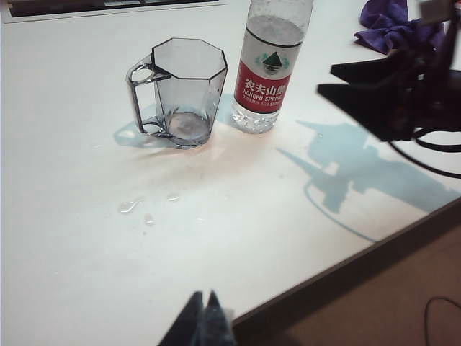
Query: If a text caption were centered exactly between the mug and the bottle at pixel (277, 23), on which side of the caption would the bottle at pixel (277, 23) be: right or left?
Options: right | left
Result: right
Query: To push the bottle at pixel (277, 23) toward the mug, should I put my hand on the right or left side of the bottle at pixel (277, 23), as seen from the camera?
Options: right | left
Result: right
